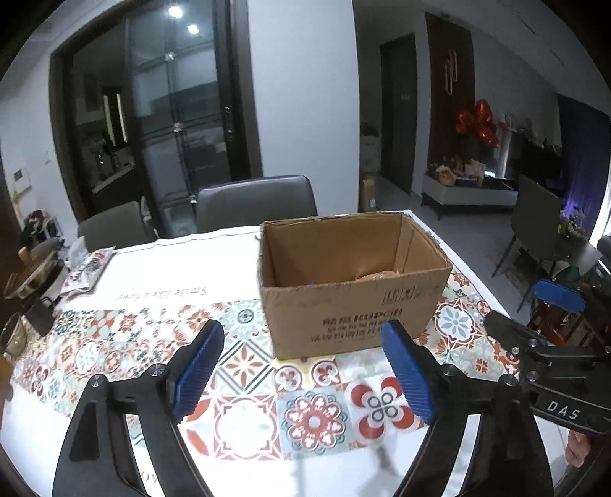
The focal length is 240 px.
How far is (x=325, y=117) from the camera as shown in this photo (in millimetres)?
1155

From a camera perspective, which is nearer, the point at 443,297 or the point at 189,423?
the point at 189,423

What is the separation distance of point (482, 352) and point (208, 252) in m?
0.639

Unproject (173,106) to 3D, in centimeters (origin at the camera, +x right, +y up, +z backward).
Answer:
(-78.7, 93.2, -104.6)

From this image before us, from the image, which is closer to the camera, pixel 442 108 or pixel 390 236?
pixel 390 236

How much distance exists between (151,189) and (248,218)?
1136mm

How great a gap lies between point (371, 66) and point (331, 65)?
7.966ft

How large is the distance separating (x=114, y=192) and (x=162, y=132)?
3.575ft

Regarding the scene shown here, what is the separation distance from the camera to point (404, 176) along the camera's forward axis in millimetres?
2735

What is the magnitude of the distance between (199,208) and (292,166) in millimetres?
795

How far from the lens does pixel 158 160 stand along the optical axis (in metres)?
1.229

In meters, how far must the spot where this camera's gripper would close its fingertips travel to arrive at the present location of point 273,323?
0.142

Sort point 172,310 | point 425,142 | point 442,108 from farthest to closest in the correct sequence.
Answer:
point 425,142 → point 442,108 → point 172,310

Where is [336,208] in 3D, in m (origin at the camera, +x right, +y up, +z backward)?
(0.222, 0.337, -1.517)

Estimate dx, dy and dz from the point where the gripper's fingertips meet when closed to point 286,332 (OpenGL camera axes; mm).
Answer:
(-19, -53, -146)

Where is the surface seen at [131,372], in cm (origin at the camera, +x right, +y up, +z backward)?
(-29.6, -19.6, -29.2)

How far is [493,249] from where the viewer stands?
1.675m

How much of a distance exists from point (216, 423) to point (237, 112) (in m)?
1.432

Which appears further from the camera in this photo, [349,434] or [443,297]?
[443,297]

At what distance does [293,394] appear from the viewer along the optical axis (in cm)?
28.1

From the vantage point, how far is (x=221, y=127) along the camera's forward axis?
3.910ft

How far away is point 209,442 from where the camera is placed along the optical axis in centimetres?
21.9

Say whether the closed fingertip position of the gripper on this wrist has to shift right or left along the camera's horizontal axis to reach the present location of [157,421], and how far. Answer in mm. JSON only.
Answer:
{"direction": "left", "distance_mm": 45}

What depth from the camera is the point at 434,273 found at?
9.40 inches

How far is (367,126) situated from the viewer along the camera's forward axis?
3115mm

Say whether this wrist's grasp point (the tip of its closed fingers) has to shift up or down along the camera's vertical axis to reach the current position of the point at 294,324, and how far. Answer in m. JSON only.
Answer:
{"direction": "down", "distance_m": 0.040}

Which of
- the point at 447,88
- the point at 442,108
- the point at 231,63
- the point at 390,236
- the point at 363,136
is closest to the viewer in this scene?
the point at 390,236
